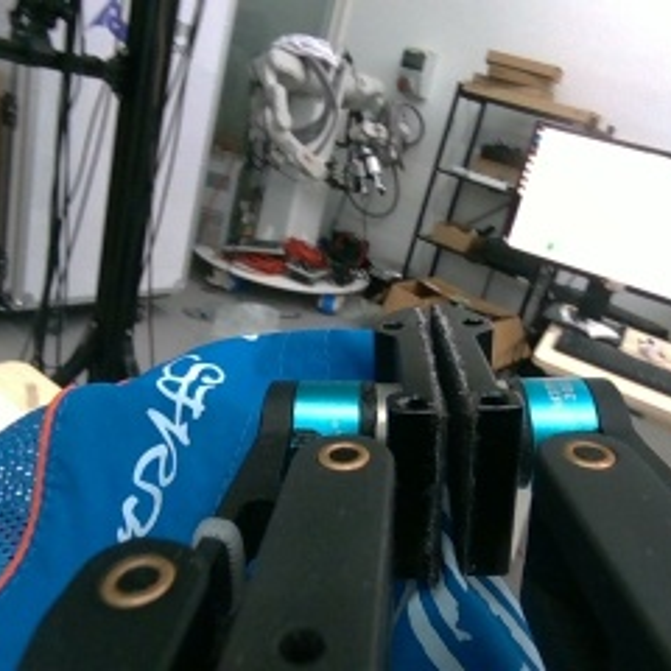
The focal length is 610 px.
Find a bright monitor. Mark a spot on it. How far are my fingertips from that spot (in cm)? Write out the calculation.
Where the fingertips would meet: at (411, 370), depth ≈ 11.2 cm
Bright monitor: at (644, 216), depth ≈ 159.4 cm
Ahead = object depth − fingertip depth = 159.4 − 11.2 = 148.2 cm
Right of the fingertips ≈ 73.0 cm
Down from the fingertips ≈ -31.6 cm
Straight-line distance = √(ahead² + right² + down²) = √(148.2² + 73.0² + (-31.6)²) = 168.2 cm
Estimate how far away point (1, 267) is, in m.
2.05
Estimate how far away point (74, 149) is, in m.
1.59
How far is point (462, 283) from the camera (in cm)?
350.6
